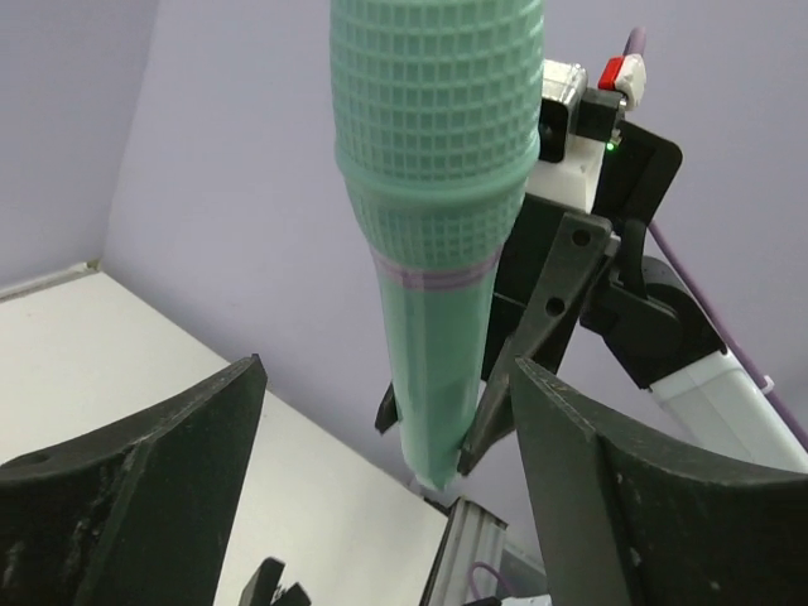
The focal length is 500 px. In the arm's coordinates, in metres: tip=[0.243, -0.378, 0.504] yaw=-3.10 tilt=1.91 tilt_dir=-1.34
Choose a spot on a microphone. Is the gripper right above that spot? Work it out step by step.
Microphone: at (437, 253)
Going straight down, the gripper lands at: (386, 371)
Gap right in the image ~ -0.008 m (measured in the arm's xy plane; from this camera angle, the point appears right of the landing spot)
Gap up in the image ~ -0.013 m (measured in the arm's xy plane; from this camera angle, the point appears above the landing spot)
Image right, in the arm's axes = (cos(yaw), sin(yaw)) = (cos(-3.10), sin(-3.10)) = (-0.999, -0.042)
Image up, in the arm's axes = (-sin(yaw), cos(yaw)) = (0.042, -0.999)
Move = gap right * image right + gap up * image up = -0.008 * (-0.999, -0.042) + (-0.013) * (0.042, -0.999) = (0.007, 0.013) m
Goal = tip + move = (0.243, -0.378) + (0.007, 0.013) = (0.250, -0.365) m
Distance to move = sqrt(0.007**2 + 0.013**2) = 0.015 m
Lined up (within 0.02 m)? 0.015 < 0.02, so yes
